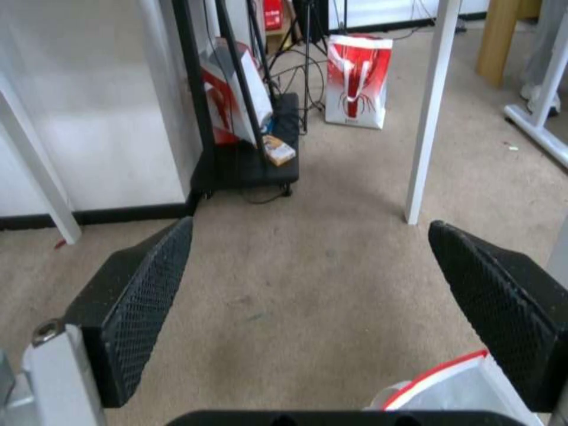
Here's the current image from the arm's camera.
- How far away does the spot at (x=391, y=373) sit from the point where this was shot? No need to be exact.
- 63 cm
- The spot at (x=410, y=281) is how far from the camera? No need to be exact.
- 80 cm
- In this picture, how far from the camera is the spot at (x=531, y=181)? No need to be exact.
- 103 cm
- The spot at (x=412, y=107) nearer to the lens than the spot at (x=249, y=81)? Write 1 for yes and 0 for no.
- 0
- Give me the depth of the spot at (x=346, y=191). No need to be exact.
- 109 cm
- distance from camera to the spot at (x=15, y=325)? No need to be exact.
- 81 cm
